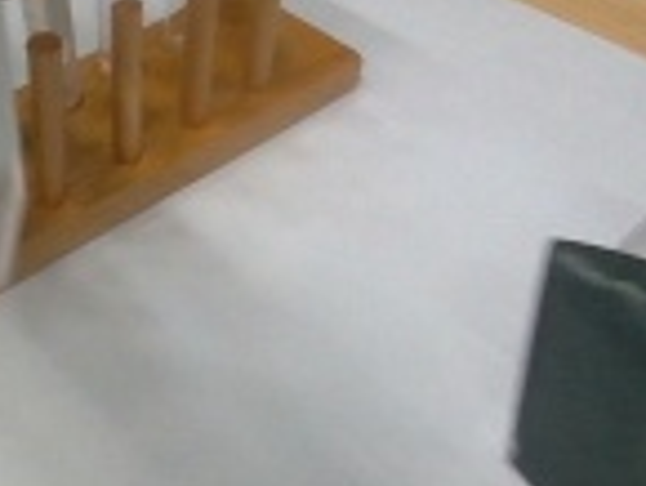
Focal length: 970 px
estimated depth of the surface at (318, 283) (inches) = 12.1
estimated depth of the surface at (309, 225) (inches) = 12.8
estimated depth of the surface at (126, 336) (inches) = 11.1
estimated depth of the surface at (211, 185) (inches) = 13.2
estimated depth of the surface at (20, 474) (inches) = 9.6
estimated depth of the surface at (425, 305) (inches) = 12.1
